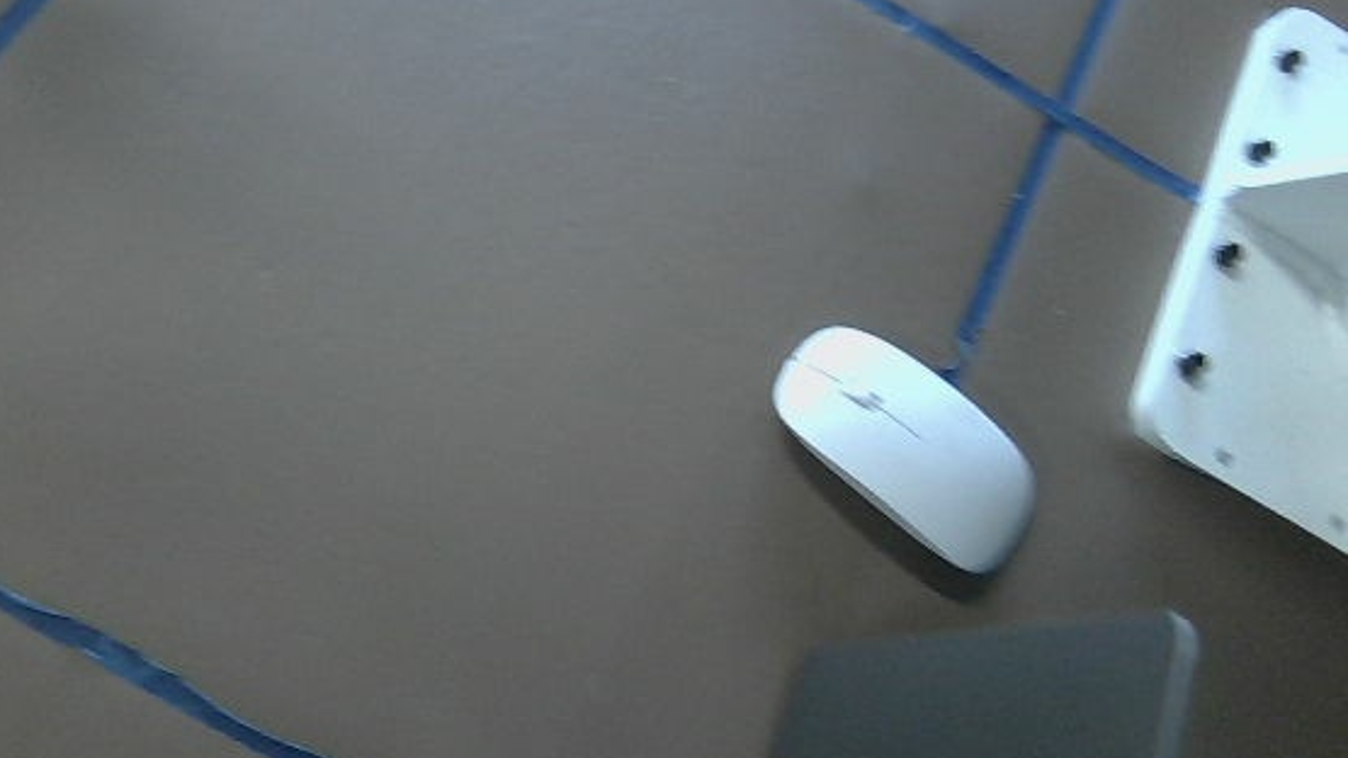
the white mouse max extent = 0.112 m
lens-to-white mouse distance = 0.432 m
